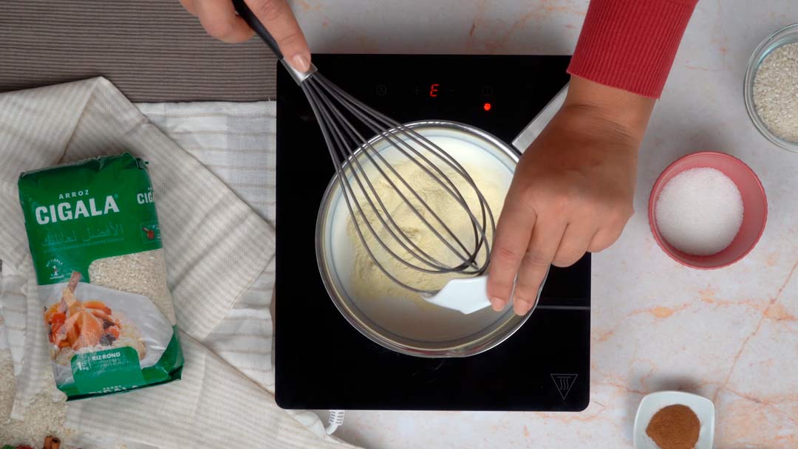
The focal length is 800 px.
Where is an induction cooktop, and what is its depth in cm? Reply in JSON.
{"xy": [306, 298], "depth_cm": 64.7}
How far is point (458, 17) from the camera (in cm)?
68.7
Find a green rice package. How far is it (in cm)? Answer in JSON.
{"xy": [102, 275], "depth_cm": 67.5}
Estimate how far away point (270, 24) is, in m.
0.513
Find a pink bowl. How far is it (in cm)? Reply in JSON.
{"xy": [748, 208], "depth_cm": 64.5}
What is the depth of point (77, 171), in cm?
67.1
